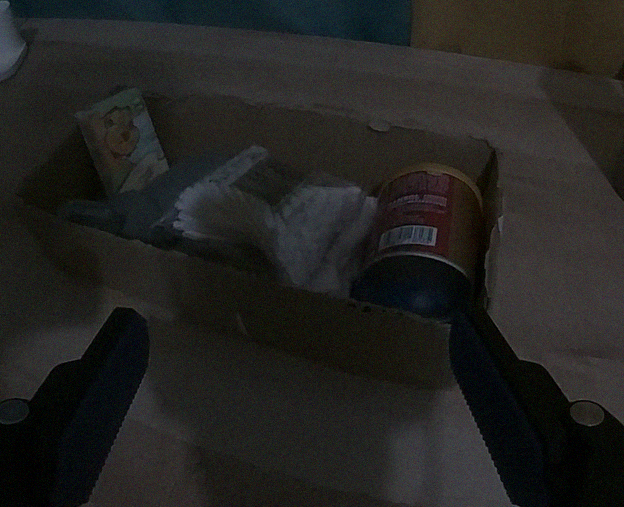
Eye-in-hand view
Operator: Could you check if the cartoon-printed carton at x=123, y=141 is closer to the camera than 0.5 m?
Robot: Yes.
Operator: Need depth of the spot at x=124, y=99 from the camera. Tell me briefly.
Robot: That's 0.288 m.
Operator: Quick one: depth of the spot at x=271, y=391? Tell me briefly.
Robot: The camera is 0.244 m from the spot at x=271, y=391.
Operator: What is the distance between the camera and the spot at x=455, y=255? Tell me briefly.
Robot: It's roughly 0.209 m from the lens.
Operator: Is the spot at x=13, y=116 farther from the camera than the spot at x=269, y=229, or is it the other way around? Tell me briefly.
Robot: The spot at x=13, y=116 is further.
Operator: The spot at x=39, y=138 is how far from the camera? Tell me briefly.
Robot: The depth is 0.393 m.
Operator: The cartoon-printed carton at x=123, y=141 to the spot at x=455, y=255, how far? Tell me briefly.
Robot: Approximately 0.213 m.
